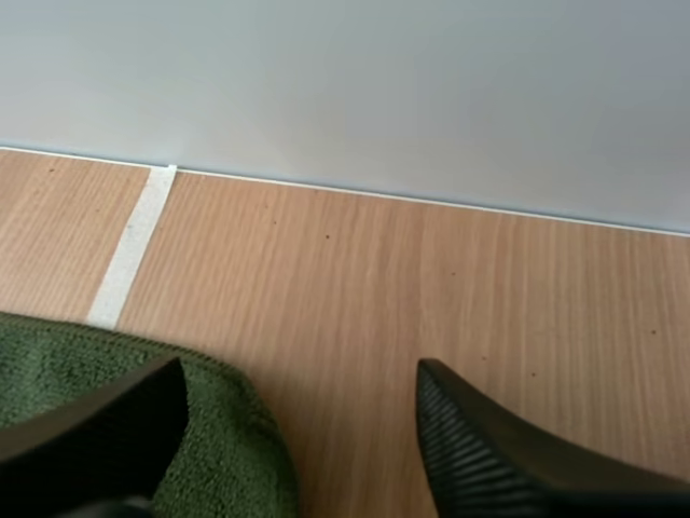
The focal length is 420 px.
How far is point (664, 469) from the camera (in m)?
0.114
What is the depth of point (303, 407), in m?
0.130
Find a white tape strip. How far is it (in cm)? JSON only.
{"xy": [129, 249], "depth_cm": 15.7}
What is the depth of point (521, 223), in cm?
14.3
